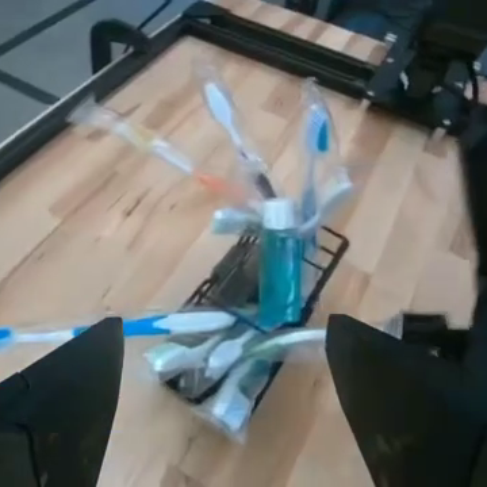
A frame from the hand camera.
Do your fingertips sit right of the white cap @ (279, 207)?

no

Do the gripper's fingertips sit within 10 centimetres of the small teal tube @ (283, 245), measured in a straight line?

no

Does a 10 centimetres forward stroke of the gripper carry the fingertips past the white cap @ (279, 207)?

no

